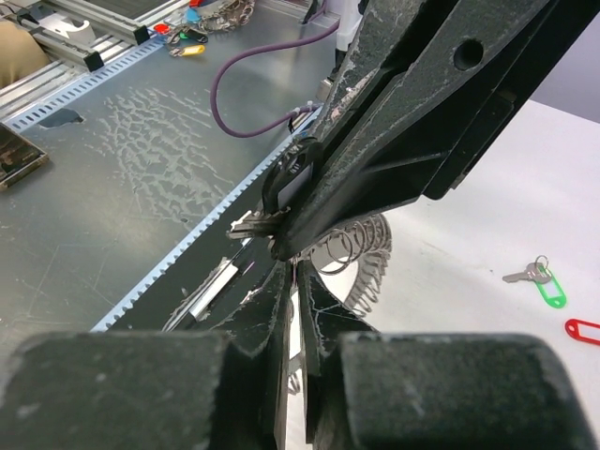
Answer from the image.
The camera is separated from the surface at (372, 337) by 1.4 in.
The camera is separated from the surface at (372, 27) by 4.3 in.
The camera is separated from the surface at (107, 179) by 19.0 in.
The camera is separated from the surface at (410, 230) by 17.4 in.
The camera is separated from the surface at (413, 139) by 5.1 in.
